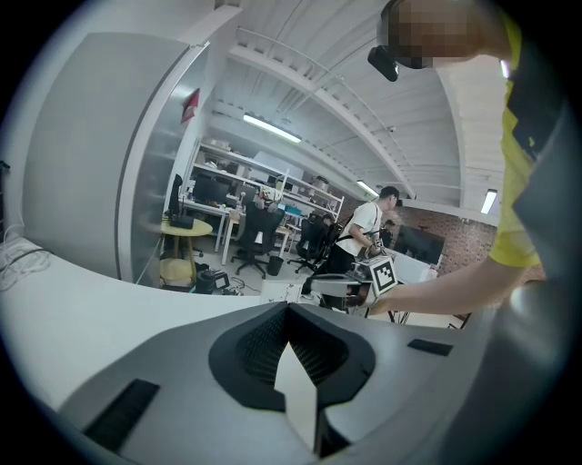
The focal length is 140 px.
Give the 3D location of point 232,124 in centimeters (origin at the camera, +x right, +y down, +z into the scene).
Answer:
(-135.6, -250.5, 255.5)

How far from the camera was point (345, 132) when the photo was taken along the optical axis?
222.6cm

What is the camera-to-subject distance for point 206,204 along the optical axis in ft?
7.359

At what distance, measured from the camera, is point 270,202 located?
160.8 centimetres

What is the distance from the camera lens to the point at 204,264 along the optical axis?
4.206 ft

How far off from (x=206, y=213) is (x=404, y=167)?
4578 mm

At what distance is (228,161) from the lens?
2.893 m

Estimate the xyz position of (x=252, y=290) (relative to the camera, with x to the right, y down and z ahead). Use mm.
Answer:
(-480, 714, 1600)

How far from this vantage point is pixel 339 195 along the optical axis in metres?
4.255

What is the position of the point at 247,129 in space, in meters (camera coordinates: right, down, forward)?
(-1.022, -2.456, 2.726)

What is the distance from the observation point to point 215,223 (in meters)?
2.811

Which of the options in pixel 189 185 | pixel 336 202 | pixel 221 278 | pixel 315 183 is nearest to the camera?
pixel 221 278

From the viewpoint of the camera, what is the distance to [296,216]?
3369 millimetres

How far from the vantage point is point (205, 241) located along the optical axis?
2410 millimetres

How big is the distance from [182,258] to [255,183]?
1.934 meters

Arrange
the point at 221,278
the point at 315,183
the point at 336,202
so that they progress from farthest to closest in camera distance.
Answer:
1. the point at 336,202
2. the point at 315,183
3. the point at 221,278

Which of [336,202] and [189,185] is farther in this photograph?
[336,202]

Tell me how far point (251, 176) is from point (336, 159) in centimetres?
237.0

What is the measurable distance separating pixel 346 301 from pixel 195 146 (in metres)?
3.138

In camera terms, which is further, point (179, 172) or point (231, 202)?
point (231, 202)

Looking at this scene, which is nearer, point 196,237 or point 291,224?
point 196,237

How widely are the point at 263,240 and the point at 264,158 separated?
2.749m

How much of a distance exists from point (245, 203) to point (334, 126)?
7.316 ft
